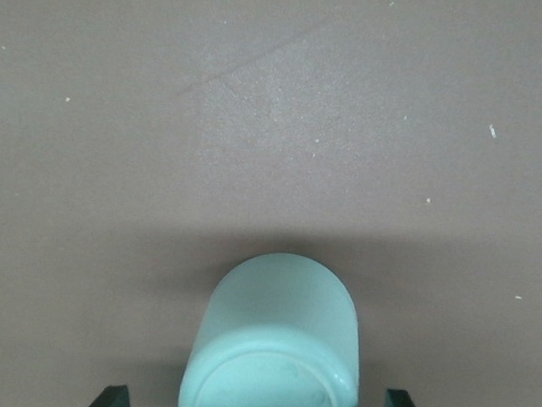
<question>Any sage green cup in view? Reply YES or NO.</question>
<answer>YES</answer>
